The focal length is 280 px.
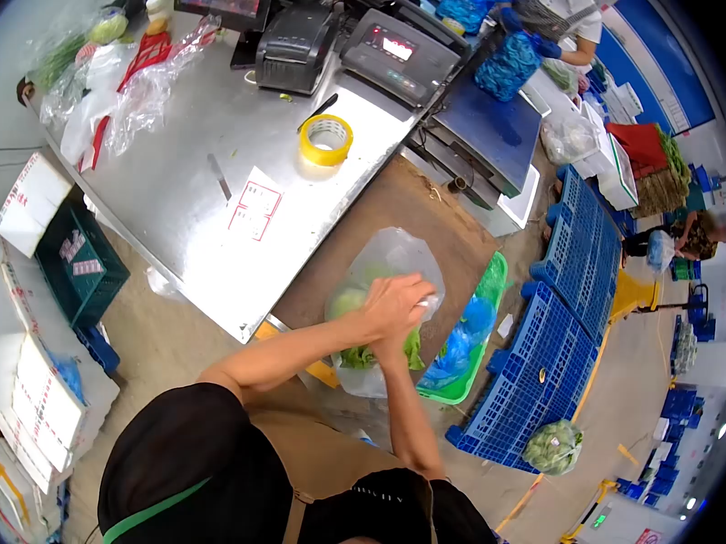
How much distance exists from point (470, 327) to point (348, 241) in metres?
0.75

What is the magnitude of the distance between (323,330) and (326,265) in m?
0.35

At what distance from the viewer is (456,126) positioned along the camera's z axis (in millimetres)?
907

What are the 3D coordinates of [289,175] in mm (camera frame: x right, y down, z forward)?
(-143, -193, 517)

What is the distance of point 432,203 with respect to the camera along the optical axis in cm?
81.7

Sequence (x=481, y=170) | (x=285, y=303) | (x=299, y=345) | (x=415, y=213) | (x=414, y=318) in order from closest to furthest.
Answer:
(x=299, y=345) → (x=414, y=318) → (x=285, y=303) → (x=415, y=213) → (x=481, y=170)

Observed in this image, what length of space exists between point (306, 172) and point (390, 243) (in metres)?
0.22

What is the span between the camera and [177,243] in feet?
1.49

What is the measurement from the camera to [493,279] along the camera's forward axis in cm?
110.4

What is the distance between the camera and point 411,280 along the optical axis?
401 millimetres

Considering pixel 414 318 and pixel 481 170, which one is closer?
pixel 414 318

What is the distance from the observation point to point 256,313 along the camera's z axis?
0.47 meters

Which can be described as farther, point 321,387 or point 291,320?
point 321,387

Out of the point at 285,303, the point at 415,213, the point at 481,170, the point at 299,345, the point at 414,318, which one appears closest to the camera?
the point at 299,345

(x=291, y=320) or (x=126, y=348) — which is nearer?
(x=291, y=320)

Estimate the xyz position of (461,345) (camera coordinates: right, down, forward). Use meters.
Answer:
(0.415, 0.305, 1.094)

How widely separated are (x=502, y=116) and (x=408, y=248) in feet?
3.10

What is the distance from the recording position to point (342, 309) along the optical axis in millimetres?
519

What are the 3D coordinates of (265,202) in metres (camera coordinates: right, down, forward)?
(-0.180, -0.131, 0.490)

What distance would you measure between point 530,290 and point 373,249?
142.7 cm

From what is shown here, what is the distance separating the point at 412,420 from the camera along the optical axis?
0.40 m

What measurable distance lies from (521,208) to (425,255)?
108.6cm

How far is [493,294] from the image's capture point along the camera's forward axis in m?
1.12
